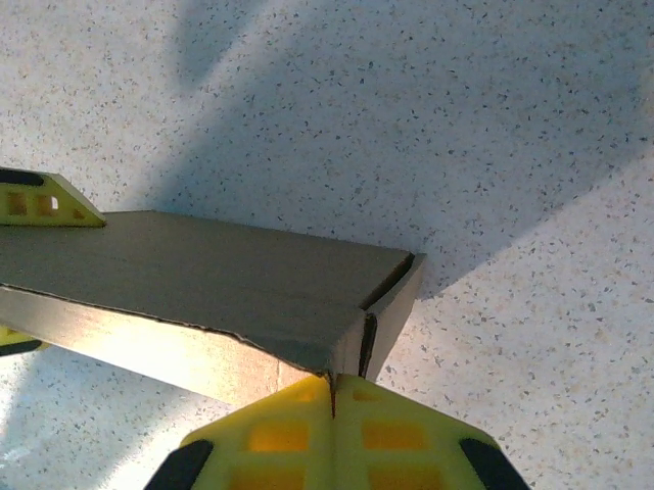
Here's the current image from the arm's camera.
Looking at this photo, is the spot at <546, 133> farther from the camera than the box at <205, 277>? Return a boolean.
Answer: True
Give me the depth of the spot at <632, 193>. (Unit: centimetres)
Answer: 22.2 cm
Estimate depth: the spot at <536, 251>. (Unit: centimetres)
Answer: 23.5 cm
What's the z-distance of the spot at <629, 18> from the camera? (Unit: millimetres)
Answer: 223 mm
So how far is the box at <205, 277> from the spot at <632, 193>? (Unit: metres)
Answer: 0.231 m
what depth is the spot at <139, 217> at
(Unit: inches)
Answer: 10.4 in
